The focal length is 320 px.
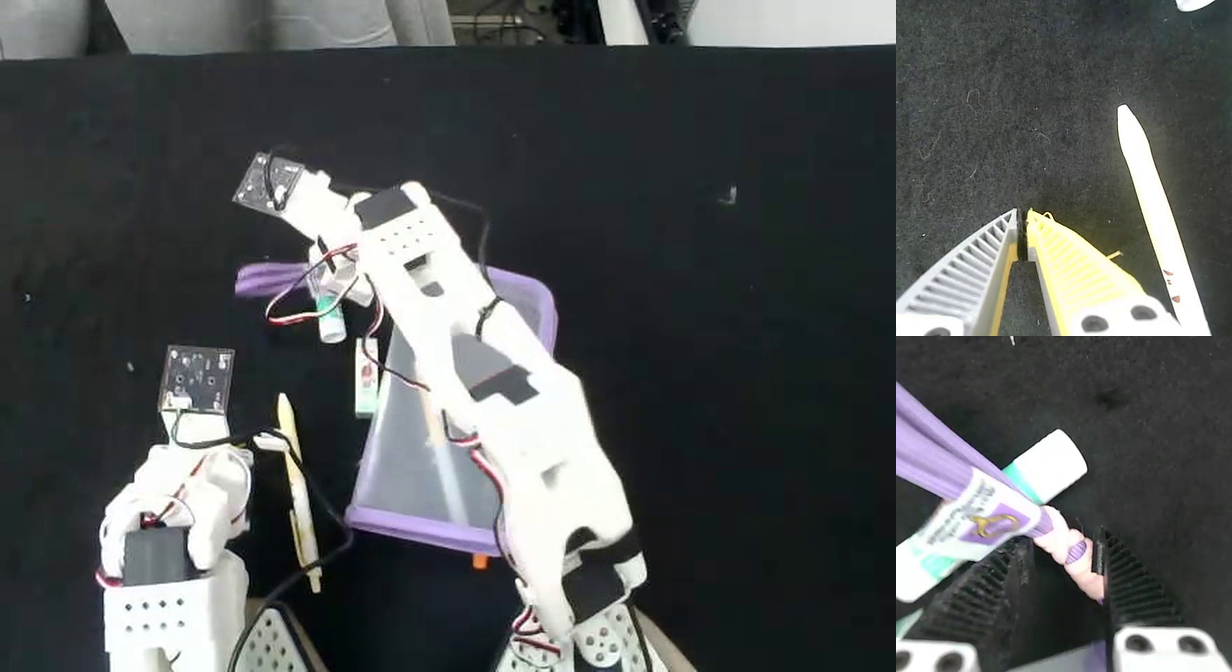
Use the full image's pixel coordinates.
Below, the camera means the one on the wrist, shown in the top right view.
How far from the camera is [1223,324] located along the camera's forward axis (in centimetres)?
16.0

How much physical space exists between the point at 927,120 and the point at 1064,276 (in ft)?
0.418

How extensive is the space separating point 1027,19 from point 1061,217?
0.377 feet

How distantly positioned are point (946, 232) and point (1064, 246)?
89 mm

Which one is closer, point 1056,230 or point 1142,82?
point 1056,230

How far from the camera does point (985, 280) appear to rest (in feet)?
0.297

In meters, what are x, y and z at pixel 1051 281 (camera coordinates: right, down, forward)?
(-0.004, 0.033, 0.092)

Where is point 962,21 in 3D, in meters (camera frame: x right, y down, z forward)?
(-0.059, -0.085, 0.184)

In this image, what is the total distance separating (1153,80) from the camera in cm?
17.6

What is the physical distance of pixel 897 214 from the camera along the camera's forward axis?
0.566 ft

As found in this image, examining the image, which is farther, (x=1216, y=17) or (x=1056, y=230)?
(x=1216, y=17)

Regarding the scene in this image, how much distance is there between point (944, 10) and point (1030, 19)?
0.051 metres

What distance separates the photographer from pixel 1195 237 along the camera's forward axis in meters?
0.165

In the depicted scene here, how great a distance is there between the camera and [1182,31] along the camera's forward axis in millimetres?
177

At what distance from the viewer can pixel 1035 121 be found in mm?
176

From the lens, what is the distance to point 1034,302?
169 mm
